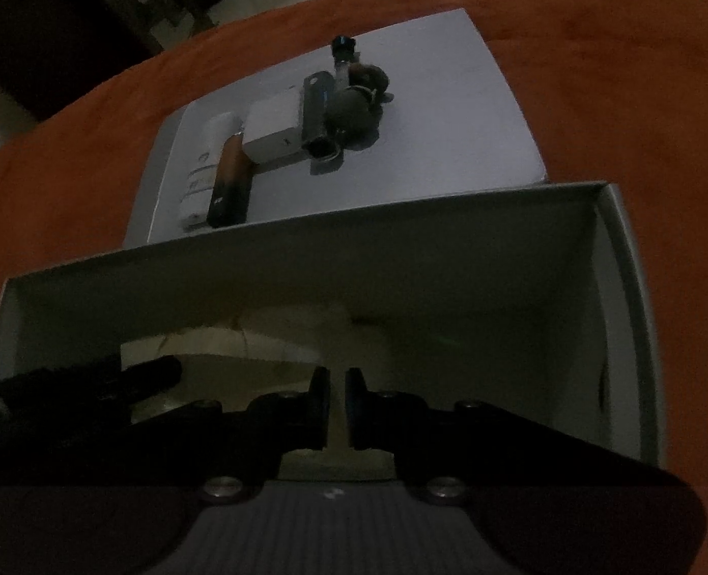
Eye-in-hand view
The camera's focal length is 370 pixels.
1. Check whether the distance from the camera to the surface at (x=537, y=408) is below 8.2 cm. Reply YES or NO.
NO
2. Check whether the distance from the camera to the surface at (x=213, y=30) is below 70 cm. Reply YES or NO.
YES
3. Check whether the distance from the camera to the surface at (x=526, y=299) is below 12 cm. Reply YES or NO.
NO
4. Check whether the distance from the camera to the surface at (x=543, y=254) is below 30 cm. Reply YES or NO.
YES
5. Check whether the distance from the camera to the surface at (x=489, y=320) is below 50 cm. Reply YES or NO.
YES
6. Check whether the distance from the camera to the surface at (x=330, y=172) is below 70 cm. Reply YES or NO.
YES
